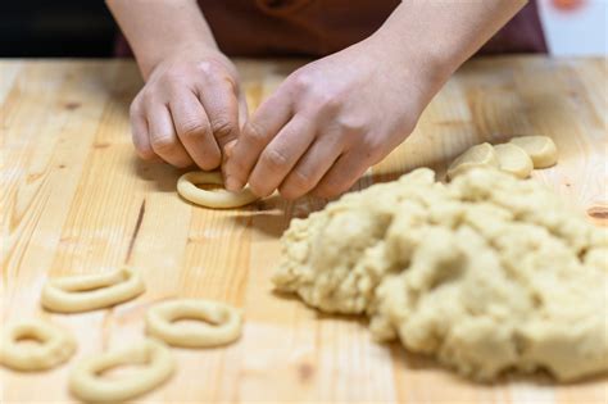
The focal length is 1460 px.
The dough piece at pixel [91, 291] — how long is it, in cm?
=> 7.1cm.
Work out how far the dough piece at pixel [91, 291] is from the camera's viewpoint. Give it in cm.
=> 102.7cm.
